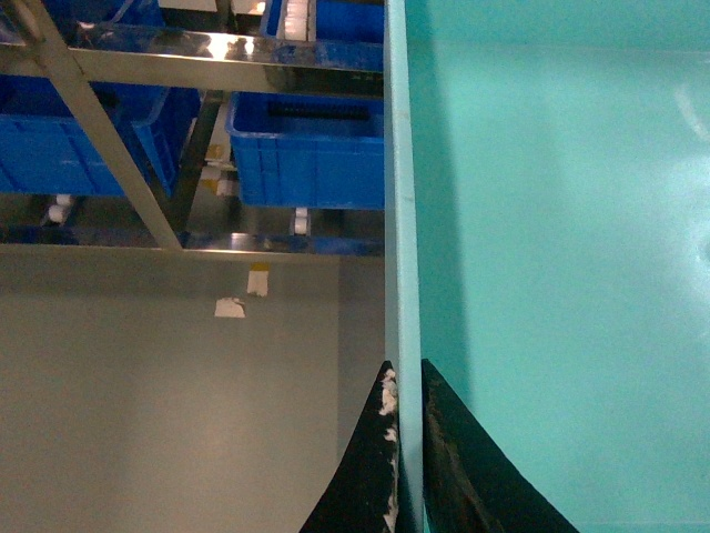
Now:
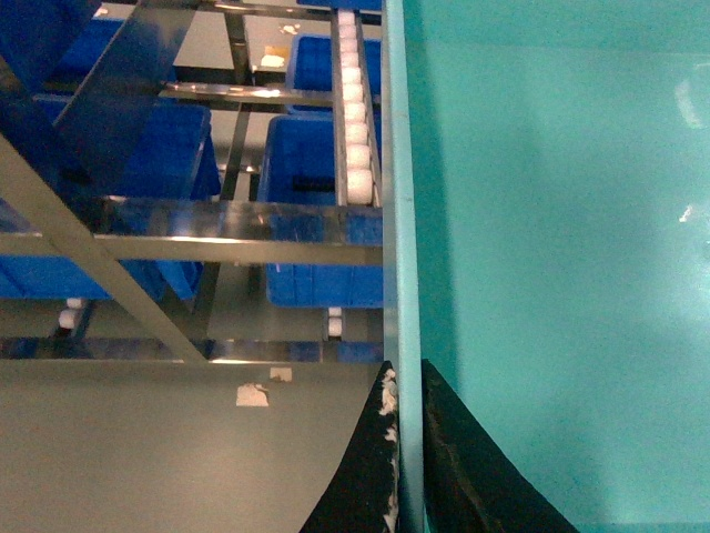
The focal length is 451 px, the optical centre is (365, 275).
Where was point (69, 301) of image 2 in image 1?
[58, 198]
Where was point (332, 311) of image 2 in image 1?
[298, 212]
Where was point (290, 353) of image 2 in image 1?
[261, 244]
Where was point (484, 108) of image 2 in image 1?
out of view
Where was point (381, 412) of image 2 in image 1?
on the gripper
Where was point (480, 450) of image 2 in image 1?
on the gripper
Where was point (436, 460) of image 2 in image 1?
on the gripper
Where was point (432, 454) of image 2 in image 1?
on the gripper
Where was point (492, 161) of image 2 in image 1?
out of view
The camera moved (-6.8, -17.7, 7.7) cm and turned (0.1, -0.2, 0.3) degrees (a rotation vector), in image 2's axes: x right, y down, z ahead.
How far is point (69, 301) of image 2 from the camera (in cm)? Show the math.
Same point in image 1: (58, 198)
Lens distortion: small
Without the rotation = (58, 198) rotated by (-0.1, 0.2, -0.3) degrees = (60, 201)
Disparity in y = 201 − 301 = -100 px
Pixels from centre = 201 − 275 = -74 px
Depth = (focal length × move down − pixels from centre × move ahead) / disparity = (451 × (-17.7) − (-74) × 7.7) / (-100) = (-7982.7 − (-569.8)) / (-100) = -7412.9 / (-100) = 74.1 cm
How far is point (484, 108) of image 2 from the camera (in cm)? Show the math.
Same point in image 1: out of view, so can't triangulate
Depth ≈ 21.6 cm
